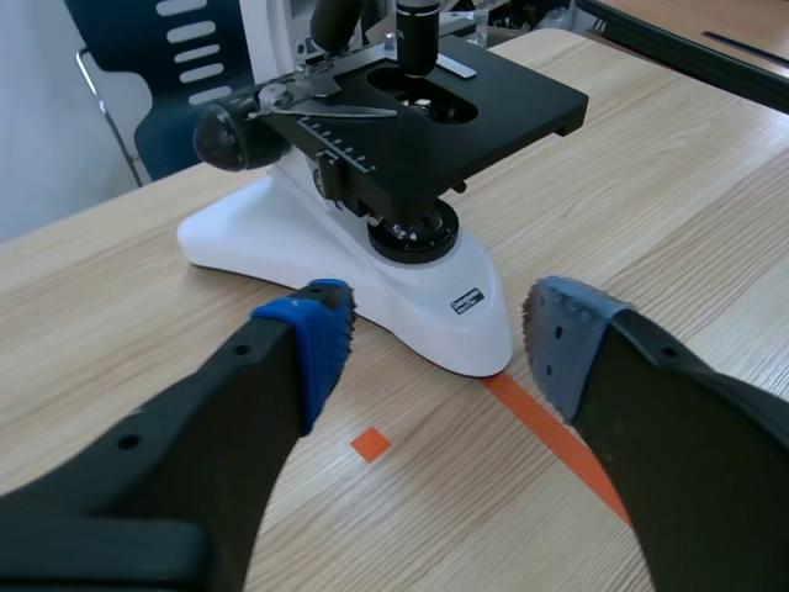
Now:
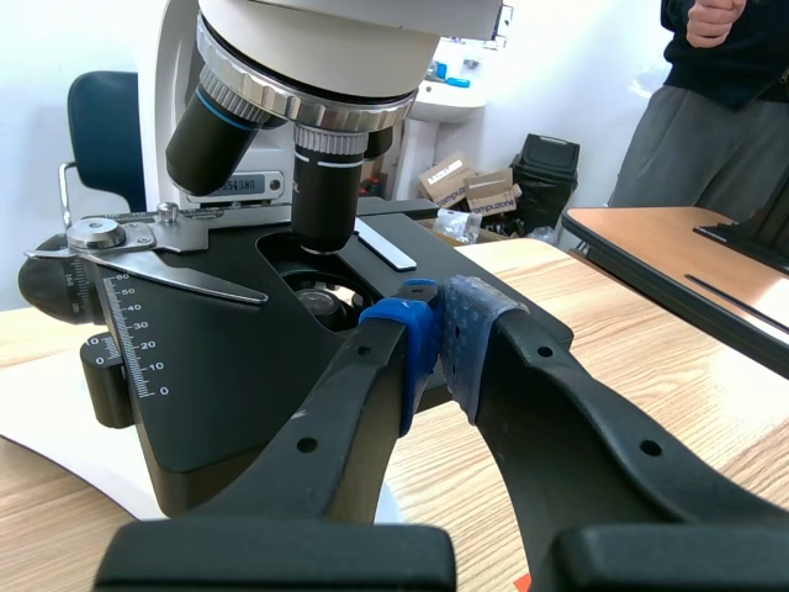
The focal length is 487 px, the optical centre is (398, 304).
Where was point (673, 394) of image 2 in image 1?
[685, 146]
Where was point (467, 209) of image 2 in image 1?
[471, 6]
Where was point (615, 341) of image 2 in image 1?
[633, 111]
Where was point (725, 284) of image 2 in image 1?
[745, 32]
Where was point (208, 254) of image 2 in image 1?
[343, 94]
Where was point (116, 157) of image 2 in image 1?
[121, 32]
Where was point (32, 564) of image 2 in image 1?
hidden
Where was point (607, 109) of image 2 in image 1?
out of view
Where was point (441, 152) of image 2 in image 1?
out of view
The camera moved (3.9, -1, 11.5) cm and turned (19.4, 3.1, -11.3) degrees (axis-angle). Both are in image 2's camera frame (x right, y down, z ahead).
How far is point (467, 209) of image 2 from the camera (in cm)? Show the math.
In image 1: (471, 6)
Lens distortion: small
Without the rotation = (471, 6) rotated by (-19.4, -3.1, 11.3) degrees = (471, 215)
Shift in y = 215 - 209 = 6 px, too small to triangulate
Depth by eye ≈ 203.4 cm
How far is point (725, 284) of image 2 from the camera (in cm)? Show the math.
In image 1: (745, 32)
Lens distortion: small
Without the rotation = (745, 32) rotated by (-19.4, -3.1, 11.3) degrees = (702, 283)
Shift in x = 702 - 725 = -23 px
Pixels from centre = 702 - 398 = 304 px
Depth = (focal length * move right - pixels from centre * move ahead) / shift = (487 * 3.9 - 304 * 11.5) / (-23) = (1899.3 - 3496) / (-23) = -1596.7 / (-23) = 69.4 cm
